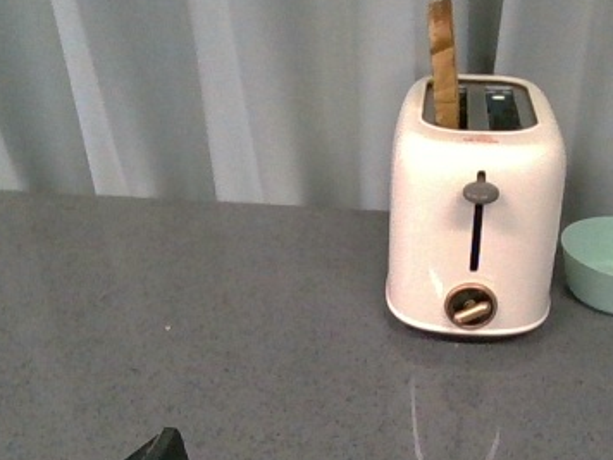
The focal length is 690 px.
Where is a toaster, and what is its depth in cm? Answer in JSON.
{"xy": [476, 186], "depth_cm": 46.2}
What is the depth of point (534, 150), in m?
0.48
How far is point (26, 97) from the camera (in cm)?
77.0
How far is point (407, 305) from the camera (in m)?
0.54
